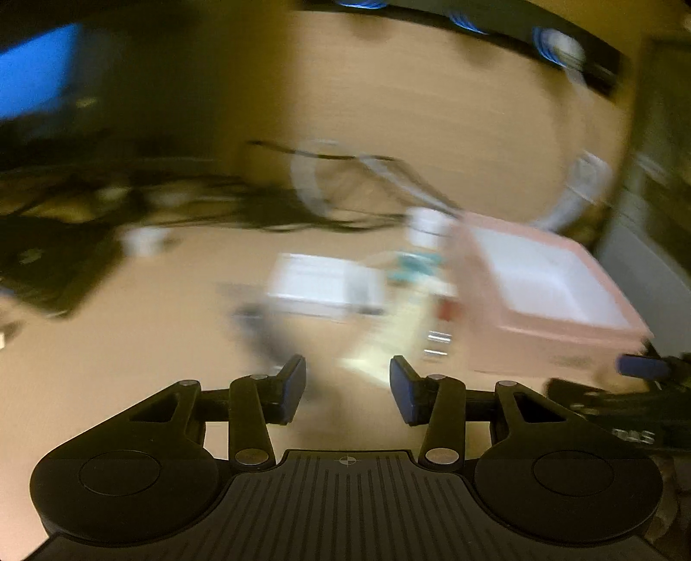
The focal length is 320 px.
Quick sanity check: the white flat box @ column 319, row 281 more than 43 centimetres out from the camera? (yes/no)
No.
